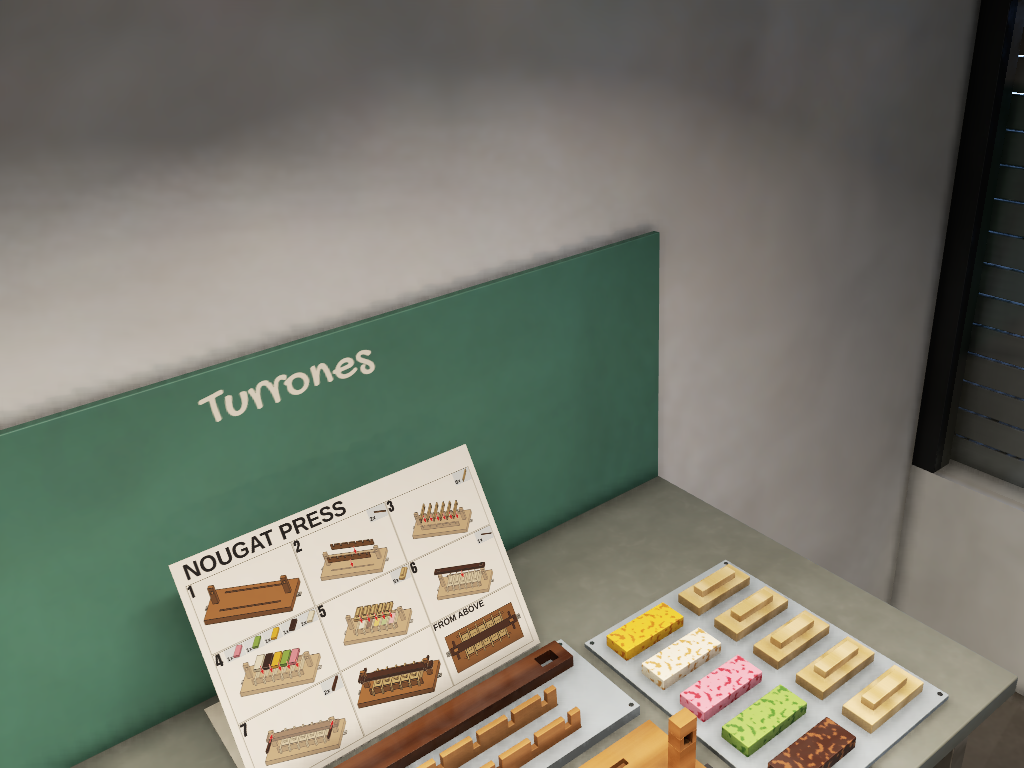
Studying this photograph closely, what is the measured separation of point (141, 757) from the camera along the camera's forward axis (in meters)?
1.150

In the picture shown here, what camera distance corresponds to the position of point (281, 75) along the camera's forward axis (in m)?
1.043

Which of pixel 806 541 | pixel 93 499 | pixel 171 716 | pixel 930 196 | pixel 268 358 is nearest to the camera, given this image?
pixel 93 499

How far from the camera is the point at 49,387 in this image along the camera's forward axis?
100.2 cm

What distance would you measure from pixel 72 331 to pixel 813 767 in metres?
0.967

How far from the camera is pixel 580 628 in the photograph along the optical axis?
1.312 metres

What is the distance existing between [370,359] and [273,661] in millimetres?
400

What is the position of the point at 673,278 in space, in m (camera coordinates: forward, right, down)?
(1.549, 0.276, -0.180)

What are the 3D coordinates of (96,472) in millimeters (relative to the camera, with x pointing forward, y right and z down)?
(1044, -478, 102)

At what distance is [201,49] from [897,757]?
113.4 cm

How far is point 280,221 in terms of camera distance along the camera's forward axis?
1.099 m

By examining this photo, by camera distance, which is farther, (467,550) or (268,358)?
(467,550)

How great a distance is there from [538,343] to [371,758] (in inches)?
24.70

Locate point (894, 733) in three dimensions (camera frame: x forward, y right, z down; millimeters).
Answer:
(1098, 463, 423)

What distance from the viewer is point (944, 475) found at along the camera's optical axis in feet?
7.374

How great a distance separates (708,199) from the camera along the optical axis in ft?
5.044

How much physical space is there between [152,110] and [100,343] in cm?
26.3

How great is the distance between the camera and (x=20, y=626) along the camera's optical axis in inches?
41.31

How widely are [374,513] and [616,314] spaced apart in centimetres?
52.4

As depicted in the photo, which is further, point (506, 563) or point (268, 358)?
point (506, 563)

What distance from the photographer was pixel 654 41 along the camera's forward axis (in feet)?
4.448

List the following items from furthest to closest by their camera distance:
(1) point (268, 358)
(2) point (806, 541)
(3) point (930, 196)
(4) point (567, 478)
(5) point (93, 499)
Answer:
(2) point (806, 541)
(3) point (930, 196)
(4) point (567, 478)
(1) point (268, 358)
(5) point (93, 499)

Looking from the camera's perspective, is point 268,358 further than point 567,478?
No
